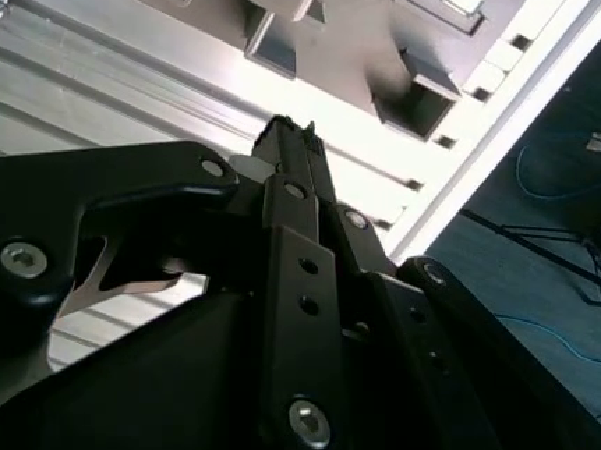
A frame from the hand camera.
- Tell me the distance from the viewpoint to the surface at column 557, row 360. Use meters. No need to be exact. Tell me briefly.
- Maybe 1.81 m.
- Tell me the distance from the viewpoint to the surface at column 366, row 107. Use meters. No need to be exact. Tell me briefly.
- Maybe 0.37 m.
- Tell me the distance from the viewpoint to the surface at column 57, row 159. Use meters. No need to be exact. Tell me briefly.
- Maybe 0.09 m.
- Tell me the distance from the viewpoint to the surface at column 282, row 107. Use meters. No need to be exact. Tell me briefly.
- Maybe 0.38 m.
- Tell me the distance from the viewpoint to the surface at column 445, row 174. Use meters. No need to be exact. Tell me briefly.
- Maybe 0.41 m.
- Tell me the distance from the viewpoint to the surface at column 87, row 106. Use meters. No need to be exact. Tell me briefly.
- Maybe 0.37 m.
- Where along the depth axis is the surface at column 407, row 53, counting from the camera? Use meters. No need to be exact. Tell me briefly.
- Approximately 0.35 m.
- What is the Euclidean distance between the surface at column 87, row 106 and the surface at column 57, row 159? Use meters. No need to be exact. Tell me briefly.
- roughly 0.31 m
